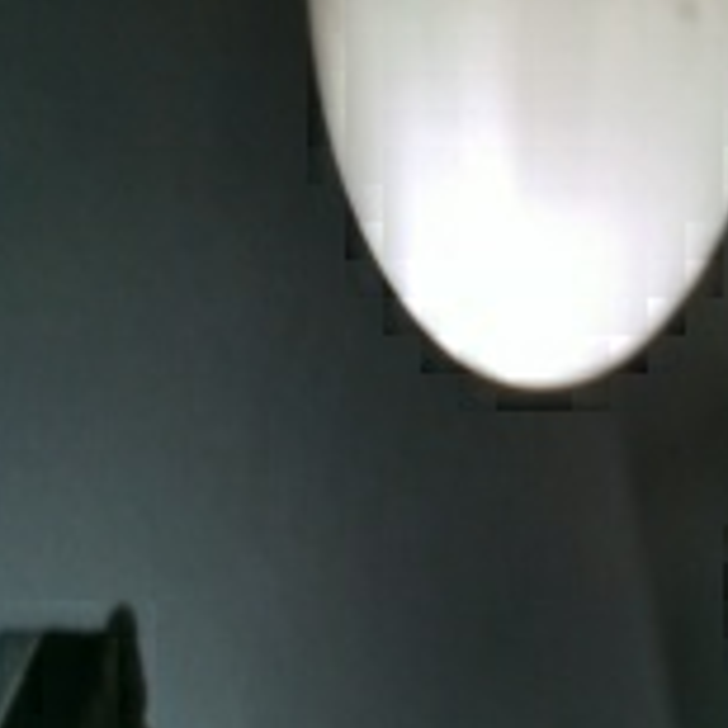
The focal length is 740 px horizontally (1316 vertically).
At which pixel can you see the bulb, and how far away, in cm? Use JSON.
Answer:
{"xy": [546, 54], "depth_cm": 7.5}

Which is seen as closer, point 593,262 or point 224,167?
point 593,262

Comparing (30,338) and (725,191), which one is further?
(30,338)

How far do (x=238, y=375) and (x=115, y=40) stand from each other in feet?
0.13

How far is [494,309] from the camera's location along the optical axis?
0.301 feet

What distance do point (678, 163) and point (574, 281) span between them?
0.01m

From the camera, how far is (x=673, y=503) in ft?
0.47

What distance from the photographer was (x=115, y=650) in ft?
0.27

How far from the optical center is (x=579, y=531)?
146mm

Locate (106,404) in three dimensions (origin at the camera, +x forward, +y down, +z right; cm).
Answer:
(14.2, 0.4, -4.7)

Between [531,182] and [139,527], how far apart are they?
9.3 cm

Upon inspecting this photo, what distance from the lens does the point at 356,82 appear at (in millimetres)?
86

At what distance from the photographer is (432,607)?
14.9cm

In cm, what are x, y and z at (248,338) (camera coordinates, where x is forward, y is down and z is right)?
(14.0, -0.3, -2.1)

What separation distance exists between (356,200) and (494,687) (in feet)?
0.26

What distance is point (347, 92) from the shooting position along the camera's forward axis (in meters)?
0.09

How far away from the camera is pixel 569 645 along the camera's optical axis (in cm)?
15.0
